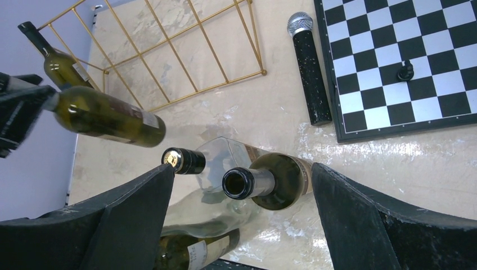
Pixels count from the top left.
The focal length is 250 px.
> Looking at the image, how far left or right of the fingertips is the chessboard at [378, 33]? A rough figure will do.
24 centimeters right
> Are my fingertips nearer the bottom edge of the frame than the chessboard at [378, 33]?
yes
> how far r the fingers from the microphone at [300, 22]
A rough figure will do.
42 centimeters
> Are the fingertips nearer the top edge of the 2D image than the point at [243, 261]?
yes
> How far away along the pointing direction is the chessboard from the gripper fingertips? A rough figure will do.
35 centimeters
